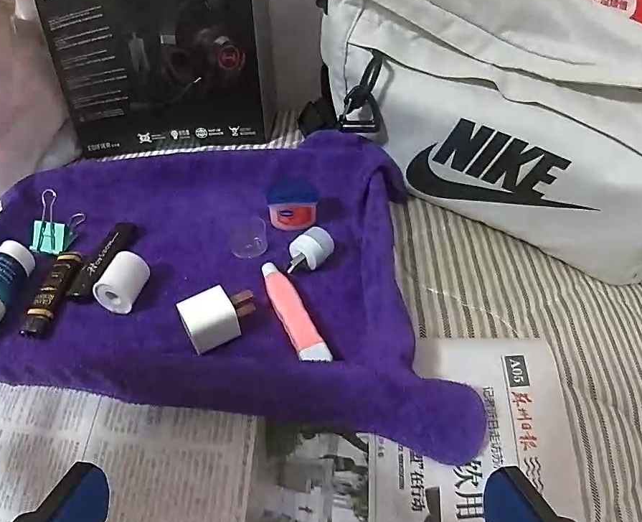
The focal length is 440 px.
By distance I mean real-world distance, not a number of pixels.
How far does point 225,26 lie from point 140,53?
0.09 meters

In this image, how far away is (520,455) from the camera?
200mm

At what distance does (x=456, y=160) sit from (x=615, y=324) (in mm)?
168

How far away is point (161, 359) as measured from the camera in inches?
8.24

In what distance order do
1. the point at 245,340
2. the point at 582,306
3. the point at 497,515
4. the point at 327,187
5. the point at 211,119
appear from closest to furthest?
1. the point at 497,515
2. the point at 245,340
3. the point at 582,306
4. the point at 327,187
5. the point at 211,119

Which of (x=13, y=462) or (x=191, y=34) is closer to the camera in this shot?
(x=13, y=462)

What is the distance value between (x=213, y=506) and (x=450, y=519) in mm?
119

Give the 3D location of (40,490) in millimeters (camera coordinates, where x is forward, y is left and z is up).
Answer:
(187, 160, -123)

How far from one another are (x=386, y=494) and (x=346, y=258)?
0.531 feet

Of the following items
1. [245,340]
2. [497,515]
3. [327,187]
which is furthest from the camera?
[327,187]

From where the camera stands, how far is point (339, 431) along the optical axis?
21.9 centimetres

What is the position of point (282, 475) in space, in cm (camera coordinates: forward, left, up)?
(20.2, 1.9, -10.7)

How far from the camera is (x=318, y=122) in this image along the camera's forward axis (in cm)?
44.5

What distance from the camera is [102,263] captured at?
0.30 metres

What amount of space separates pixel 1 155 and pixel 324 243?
1.164 feet

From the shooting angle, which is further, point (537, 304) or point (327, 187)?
point (327, 187)

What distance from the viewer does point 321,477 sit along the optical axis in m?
0.20

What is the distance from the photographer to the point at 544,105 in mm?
264

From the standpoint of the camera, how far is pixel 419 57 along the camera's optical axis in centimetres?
29.7

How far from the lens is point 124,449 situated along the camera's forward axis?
21.0 cm

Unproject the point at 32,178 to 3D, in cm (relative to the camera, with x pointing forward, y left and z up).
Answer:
(36.1, 27.6, 9.3)

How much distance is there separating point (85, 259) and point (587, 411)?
37.4cm

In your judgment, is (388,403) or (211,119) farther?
(211,119)
